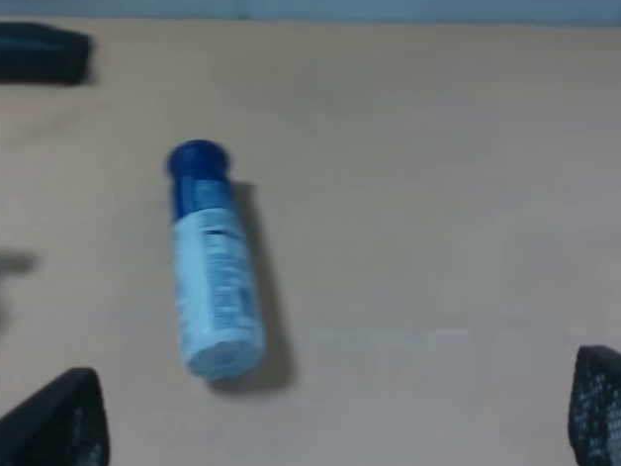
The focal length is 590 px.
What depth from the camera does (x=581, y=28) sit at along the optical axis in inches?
25.16

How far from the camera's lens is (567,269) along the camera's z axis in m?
0.42

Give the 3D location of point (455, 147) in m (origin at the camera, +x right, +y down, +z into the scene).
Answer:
(0.124, -0.073, 0.512)

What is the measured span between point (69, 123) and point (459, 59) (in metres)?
0.38

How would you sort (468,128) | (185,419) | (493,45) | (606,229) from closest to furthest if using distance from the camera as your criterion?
(185,419) → (606,229) → (468,128) → (493,45)

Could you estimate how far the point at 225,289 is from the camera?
1.186 ft

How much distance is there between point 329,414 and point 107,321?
161mm

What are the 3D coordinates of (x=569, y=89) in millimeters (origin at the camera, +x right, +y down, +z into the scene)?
(242, -134, 566)

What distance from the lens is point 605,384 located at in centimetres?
10.5

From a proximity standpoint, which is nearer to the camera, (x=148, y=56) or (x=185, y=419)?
(x=185, y=419)

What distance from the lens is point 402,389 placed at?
36.4 cm

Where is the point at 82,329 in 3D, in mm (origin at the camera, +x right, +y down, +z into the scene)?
(-150, 64, 395)

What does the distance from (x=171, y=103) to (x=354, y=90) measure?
172mm

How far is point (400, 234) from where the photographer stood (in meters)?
0.45

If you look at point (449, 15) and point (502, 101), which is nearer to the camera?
point (502, 101)

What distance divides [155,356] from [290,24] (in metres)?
0.41

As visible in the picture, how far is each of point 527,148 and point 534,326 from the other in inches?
7.08

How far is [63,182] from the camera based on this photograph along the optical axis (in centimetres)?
48.4

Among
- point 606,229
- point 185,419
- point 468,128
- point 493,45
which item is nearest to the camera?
point 185,419

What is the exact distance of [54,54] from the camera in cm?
53.5

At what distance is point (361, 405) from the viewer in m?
0.36

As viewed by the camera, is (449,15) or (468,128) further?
(449,15)

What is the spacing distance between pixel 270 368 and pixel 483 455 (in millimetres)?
134
